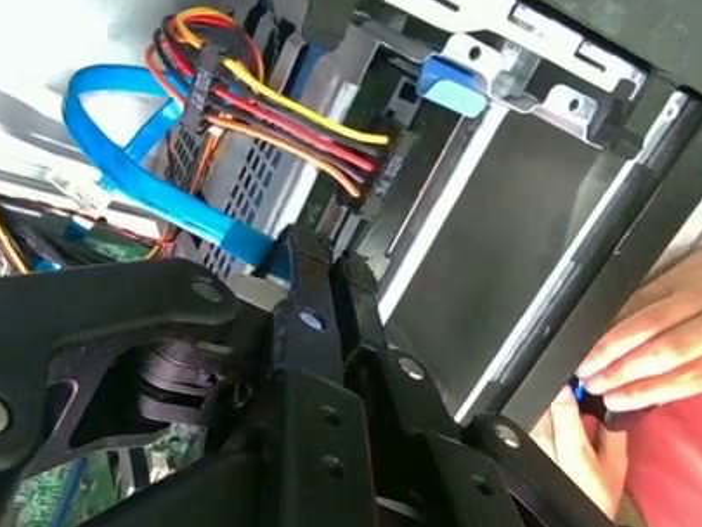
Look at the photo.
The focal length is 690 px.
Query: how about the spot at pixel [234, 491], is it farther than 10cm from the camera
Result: no
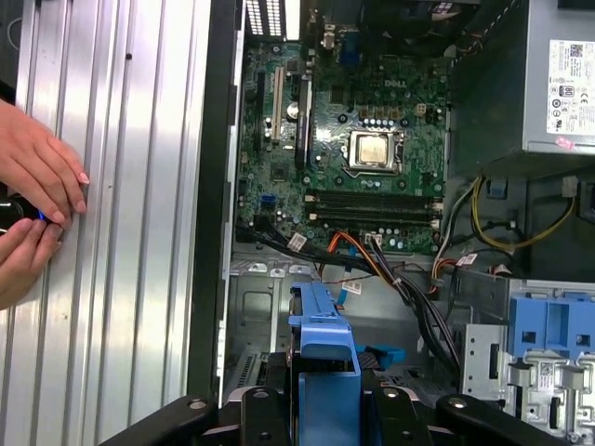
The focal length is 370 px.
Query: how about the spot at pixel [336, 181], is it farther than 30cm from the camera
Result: yes
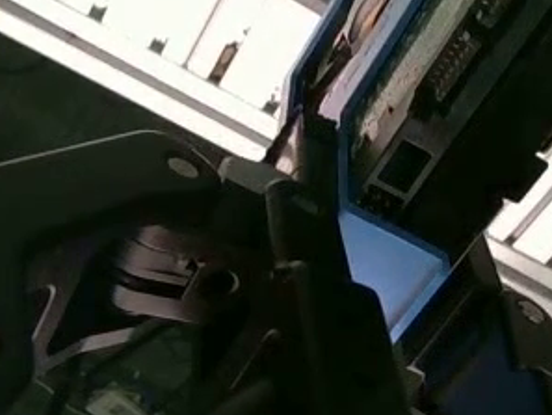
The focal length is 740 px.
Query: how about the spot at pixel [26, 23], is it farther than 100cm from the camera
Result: no
